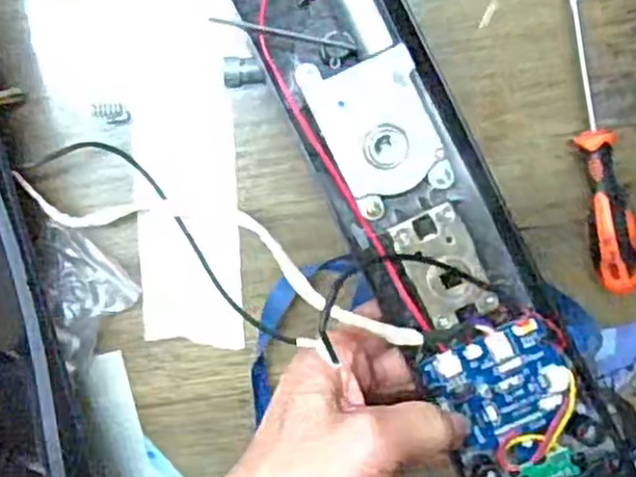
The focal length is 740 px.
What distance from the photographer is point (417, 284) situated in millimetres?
359

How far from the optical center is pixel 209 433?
430 mm

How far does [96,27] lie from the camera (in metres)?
0.389

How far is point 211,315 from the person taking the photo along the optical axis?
1.398 feet

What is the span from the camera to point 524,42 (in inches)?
16.29

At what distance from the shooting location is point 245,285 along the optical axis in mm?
419

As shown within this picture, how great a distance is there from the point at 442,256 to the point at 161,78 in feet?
0.577

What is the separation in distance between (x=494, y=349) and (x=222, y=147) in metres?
0.173

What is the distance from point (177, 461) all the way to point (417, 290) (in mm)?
181

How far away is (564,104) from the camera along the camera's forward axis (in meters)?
0.417

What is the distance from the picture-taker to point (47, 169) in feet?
1.268

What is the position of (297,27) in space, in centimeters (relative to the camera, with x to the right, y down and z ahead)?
(-1.1, -10.4, 36.0)

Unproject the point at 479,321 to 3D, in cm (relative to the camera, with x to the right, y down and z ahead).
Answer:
(7.3, 3.8, 36.6)

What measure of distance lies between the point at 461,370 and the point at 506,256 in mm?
58

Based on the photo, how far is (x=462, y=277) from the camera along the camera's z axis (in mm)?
356

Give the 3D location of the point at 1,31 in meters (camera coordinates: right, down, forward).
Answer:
(-0.177, -0.116, 0.385)

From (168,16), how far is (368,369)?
0.214m
